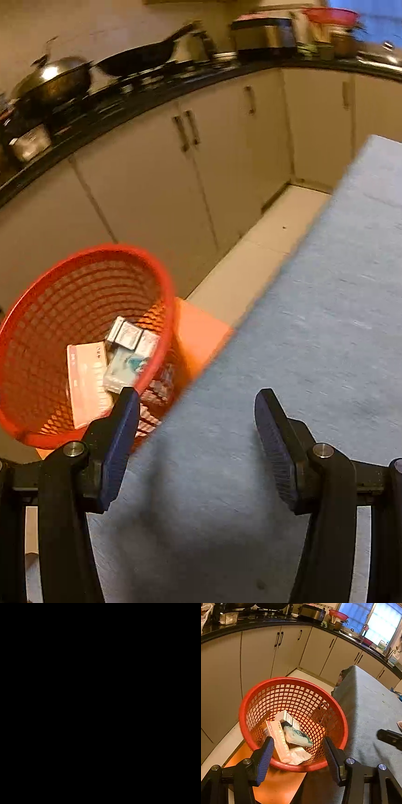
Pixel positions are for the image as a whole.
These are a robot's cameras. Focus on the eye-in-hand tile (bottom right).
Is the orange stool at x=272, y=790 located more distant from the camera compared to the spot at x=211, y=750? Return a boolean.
false
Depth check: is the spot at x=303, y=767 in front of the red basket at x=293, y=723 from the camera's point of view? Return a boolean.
true
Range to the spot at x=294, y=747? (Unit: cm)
27.2 cm
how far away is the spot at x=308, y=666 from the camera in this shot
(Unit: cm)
167.2 cm
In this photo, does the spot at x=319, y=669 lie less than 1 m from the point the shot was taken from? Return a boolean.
false
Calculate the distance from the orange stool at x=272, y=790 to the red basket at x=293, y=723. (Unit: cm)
20.1 cm
